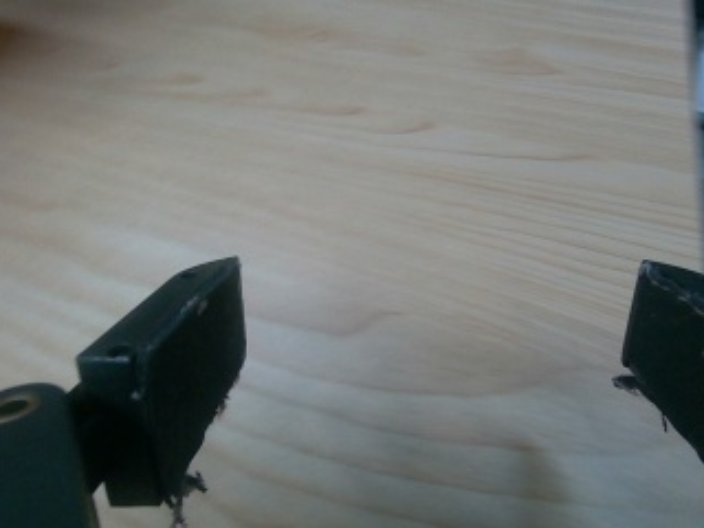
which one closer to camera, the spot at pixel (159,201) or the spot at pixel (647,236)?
spot at pixel (647,236)
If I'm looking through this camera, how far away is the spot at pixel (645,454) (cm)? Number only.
11.5
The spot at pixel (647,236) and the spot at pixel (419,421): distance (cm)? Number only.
10.6
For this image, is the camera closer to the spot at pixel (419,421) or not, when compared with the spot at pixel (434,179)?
yes
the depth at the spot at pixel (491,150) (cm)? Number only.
19.3
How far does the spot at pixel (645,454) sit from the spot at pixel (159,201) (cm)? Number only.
17.7
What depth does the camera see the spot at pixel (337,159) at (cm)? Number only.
19.4
